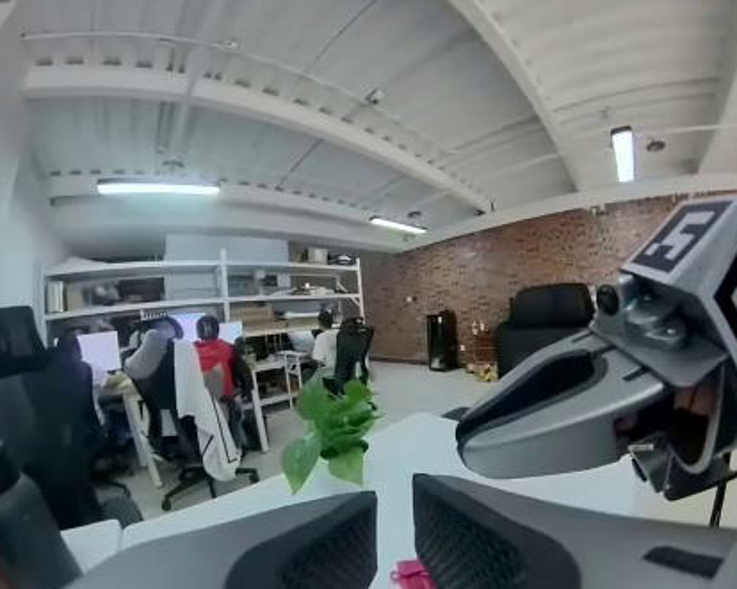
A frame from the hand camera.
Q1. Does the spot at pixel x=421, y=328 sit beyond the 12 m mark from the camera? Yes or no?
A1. No.

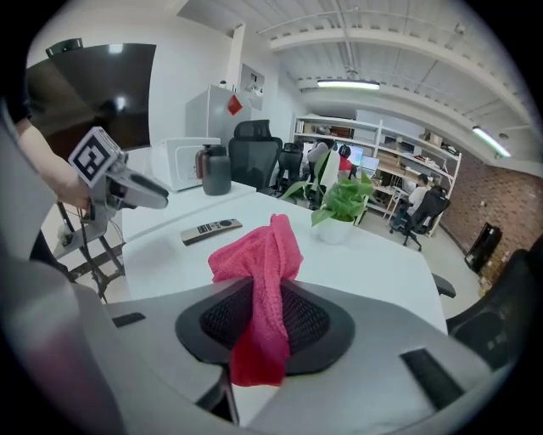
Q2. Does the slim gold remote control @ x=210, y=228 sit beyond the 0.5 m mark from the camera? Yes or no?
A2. No.

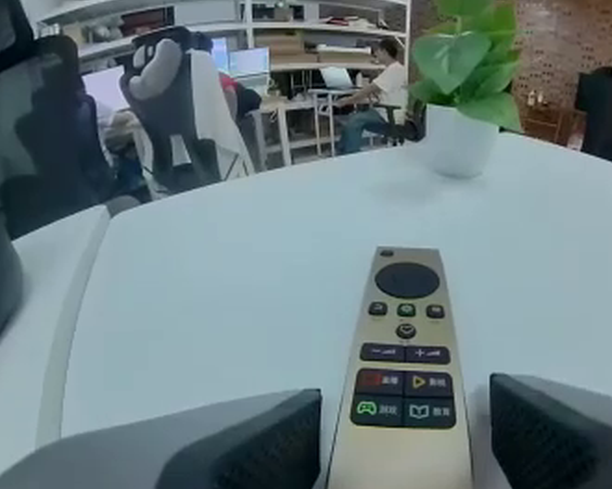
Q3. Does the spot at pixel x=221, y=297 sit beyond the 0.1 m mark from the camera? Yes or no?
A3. Yes.

